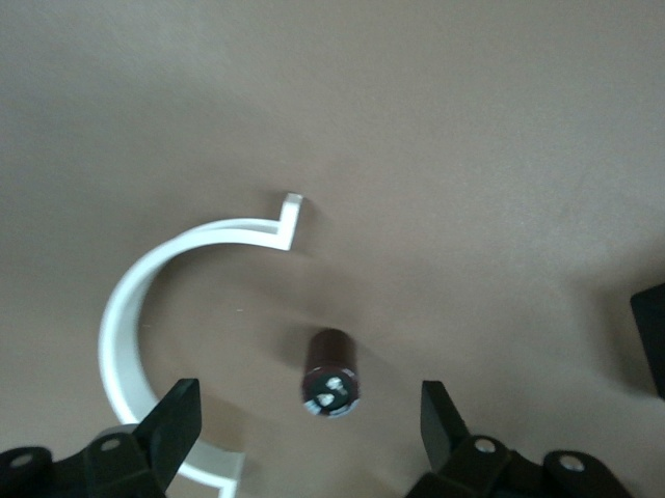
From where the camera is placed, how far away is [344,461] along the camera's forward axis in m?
0.261

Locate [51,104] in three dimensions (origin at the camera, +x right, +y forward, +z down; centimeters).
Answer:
(-15.4, 21.5, -8.1)

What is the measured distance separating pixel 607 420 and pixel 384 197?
0.199 metres

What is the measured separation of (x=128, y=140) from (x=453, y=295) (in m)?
0.202

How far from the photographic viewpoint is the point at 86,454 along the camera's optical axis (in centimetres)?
10.3

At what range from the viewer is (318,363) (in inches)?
7.93

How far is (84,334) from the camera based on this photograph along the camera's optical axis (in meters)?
0.245

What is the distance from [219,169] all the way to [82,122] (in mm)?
78

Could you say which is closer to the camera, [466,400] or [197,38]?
[197,38]

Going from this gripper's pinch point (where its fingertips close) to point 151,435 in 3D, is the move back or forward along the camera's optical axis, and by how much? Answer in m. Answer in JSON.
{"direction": "back", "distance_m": 0.049}

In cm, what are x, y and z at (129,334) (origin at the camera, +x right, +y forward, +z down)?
(-12.0, 23.3, 4.7)

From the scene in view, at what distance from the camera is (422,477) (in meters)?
0.087

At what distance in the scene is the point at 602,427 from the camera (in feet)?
0.825

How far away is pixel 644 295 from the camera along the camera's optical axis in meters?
0.227

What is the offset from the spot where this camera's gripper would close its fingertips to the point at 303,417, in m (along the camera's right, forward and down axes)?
(-0.010, 0.090, 0.042)

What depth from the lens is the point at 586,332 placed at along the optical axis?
0.779ft

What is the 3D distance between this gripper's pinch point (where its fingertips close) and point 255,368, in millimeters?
92

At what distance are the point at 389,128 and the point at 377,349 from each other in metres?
0.128

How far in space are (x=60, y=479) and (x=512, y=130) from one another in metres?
0.233

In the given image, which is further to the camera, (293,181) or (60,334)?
(60,334)

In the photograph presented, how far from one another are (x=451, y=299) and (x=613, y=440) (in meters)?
0.144

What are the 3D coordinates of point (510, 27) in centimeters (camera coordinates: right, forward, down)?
(8.9, 20.2, -11.5)

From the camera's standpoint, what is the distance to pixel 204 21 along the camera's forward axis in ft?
0.672

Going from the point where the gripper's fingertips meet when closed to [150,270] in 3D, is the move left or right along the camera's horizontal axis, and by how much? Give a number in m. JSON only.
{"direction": "left", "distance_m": 0.086}

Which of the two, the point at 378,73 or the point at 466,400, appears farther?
the point at 466,400
